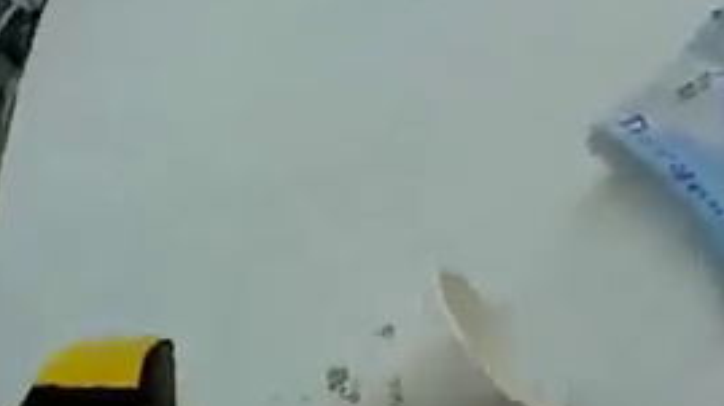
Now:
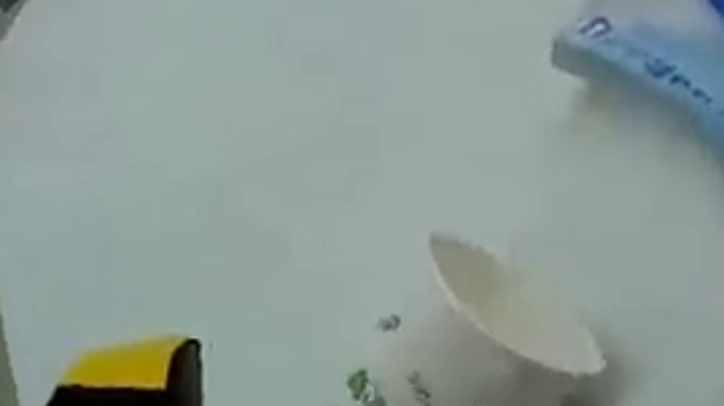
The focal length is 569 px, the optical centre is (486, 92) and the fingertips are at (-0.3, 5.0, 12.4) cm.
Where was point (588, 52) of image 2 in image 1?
[621, 145]
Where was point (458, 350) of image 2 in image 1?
[444, 368]
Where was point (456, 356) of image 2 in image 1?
[440, 372]
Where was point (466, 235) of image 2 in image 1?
[469, 277]
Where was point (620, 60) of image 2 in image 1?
[649, 158]
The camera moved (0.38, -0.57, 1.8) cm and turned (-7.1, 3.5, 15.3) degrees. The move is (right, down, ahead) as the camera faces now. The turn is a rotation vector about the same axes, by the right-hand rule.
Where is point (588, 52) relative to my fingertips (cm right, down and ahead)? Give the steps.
Match in image 1: (621, 145)
Lens distortion: small
With the camera's turn undone = (621, 145) rotated by (7.1, -3.5, -15.3) degrees = (585, 43)
Disparity in y = 43 - 52 = -9 px, too small to triangulate
Depth by eye ~ 20.0 cm
Right of the camera = (x - centre x) * depth / focal length = (588 - 486) * 20.0 / 569 = 3.6 cm
Down from the camera = (y - centre y) * depth / focal length = (52 - 92) * 20.0 / 569 = -1.4 cm
Offset = (right, down, depth) - fingertips = (3.6, -1.4, 20.0) - (-0.3, 5.0, 12.4) = (3.9, -6.4, 7.6) cm
Between the fingers? no
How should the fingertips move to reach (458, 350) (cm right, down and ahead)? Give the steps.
Match in image 1: (444, 368)
Lens distortion: too large to triangulate
Depth by eye ~ 13.0 cm
Right of the camera ~ -0.7 cm
Down from the camera ~ 6.4 cm
Offset = (right, down, depth) - fingertips = (-0.7, 6.4, 13.0) - (-0.3, 5.0, 12.4) = (-0.4, 1.4, 0.6) cm
Between the fingers? maybe
